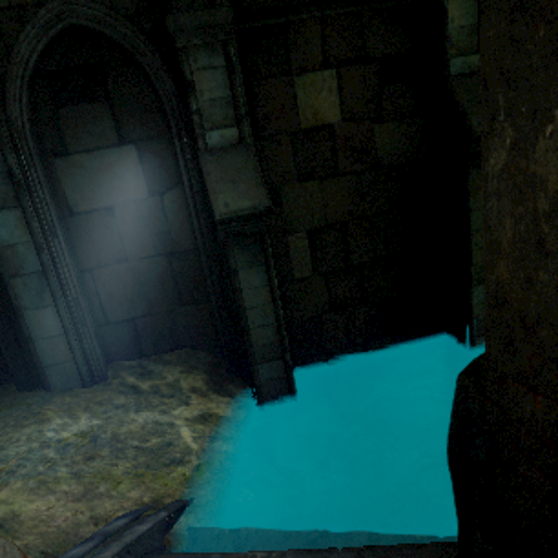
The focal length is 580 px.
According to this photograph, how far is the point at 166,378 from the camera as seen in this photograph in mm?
8641

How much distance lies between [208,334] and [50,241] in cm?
261

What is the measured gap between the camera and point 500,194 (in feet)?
6.47

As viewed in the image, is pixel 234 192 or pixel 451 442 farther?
pixel 234 192

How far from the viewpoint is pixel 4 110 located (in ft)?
24.5

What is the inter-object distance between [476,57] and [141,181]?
15.8ft

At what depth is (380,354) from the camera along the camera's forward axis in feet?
31.0

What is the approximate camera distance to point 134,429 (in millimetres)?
7374

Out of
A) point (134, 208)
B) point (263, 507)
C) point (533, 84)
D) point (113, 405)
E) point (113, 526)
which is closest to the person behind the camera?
point (533, 84)

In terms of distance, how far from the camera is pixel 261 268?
7.77 metres

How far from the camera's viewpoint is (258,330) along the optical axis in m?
7.95

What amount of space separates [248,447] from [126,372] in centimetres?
241

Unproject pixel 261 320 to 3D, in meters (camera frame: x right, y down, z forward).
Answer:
(-0.23, 0.60, 7.93)

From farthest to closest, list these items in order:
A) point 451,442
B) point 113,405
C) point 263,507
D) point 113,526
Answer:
point 113,405 → point 263,507 → point 113,526 → point 451,442

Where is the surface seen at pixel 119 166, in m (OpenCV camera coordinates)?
(-2.15, -1.44, 8.36)

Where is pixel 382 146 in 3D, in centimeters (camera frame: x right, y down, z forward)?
(148, -180, 871)

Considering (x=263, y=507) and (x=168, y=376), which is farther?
(x=168, y=376)

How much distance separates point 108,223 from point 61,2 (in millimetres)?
2590

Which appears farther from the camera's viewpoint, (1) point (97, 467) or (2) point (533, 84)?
(1) point (97, 467)

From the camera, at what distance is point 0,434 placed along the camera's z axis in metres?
7.16

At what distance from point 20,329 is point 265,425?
353 centimetres

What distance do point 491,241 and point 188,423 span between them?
6265mm

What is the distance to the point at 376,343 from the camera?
9.40 meters
